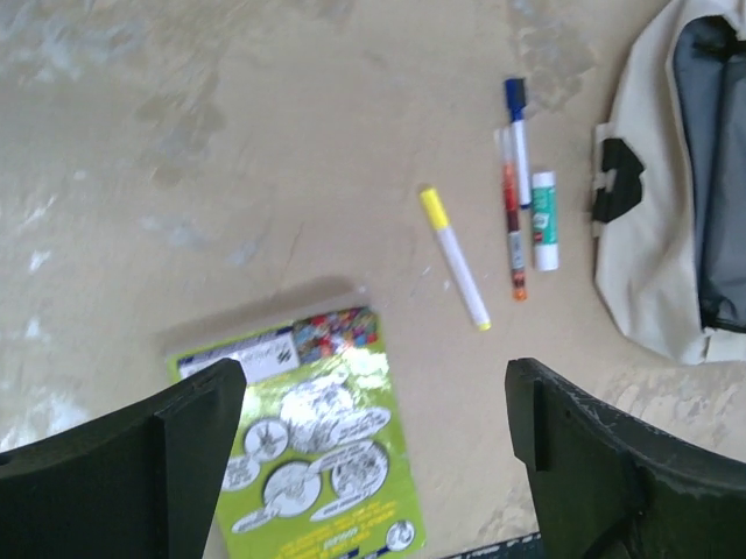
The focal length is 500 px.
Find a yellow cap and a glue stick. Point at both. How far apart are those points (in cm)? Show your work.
Yellow cap: pixel (429, 197), depth ~ 36.9 cm
Glue stick: pixel (546, 206), depth ~ 41.0 cm
Difference across the image ~ 9.7 cm
Depth difference = 41.0 - 36.9 = 4.1 cm
Total distance = sqrt(difference across the image**2 + depth difference**2) = sqrt(9.7**2 + 4.1**2) = 10.5 cm
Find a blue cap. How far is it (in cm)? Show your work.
Pixel: (514, 86)
Opposite edges: (514, 78), (518, 121)
Apparent size = sqrt((518 - 514)**2 + (121 - 78)**2) = 43 px
Real size ~ 3.3 cm
Distance = focal length * real size / apparent size = 500 * 3.3 / 43 = 38.4 cm
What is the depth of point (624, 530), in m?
0.076
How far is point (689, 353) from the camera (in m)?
0.490
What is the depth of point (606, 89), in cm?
45.3
